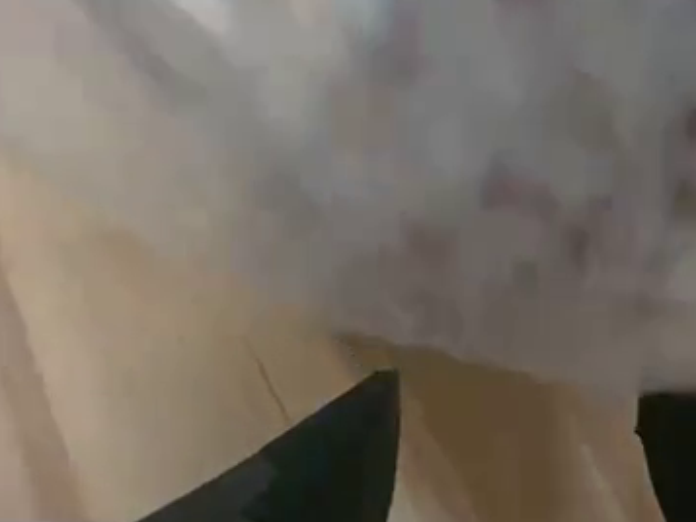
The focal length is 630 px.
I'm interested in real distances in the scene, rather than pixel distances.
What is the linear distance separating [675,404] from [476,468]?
0.05 m

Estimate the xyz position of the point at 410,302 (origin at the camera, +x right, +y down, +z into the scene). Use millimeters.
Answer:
(13, 9, 132)

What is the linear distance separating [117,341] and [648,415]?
9.7cm

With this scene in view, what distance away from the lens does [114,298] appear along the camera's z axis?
0.13 metres

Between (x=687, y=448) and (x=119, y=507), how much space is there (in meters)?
0.09

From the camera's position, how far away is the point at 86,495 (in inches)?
4.52

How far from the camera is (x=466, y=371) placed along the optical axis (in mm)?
130

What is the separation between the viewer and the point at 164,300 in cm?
13.2

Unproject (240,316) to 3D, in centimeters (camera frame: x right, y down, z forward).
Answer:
(-2.1, 1.1, 13.2)

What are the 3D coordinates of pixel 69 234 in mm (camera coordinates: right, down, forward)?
(-54, -5, 136)

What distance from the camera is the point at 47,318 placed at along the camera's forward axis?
0.13 m

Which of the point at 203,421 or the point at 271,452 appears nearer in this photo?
the point at 271,452

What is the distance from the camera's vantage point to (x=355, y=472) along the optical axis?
0.08 m

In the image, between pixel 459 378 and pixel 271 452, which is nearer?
pixel 271 452

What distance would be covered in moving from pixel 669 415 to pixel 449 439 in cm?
4.9

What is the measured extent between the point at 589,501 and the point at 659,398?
0.04 m

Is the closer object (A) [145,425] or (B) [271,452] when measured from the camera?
(B) [271,452]

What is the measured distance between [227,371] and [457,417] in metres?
0.05

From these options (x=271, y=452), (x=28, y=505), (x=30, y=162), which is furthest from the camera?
(x=30, y=162)

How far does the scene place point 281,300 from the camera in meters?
0.14

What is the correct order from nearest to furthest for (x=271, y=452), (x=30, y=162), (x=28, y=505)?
(x=271, y=452) → (x=28, y=505) → (x=30, y=162)

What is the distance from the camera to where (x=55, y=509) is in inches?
4.47

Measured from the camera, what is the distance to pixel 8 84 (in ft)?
0.49
